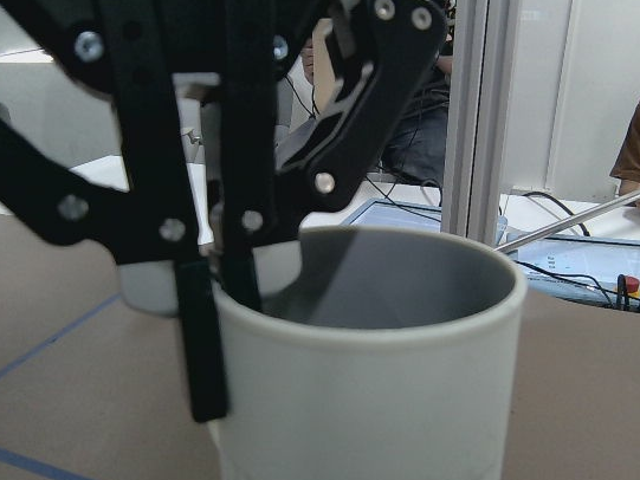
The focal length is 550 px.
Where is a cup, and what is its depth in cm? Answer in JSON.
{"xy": [369, 377], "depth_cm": 11.6}
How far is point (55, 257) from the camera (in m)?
0.768
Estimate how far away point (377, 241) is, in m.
0.200
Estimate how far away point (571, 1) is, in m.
2.159
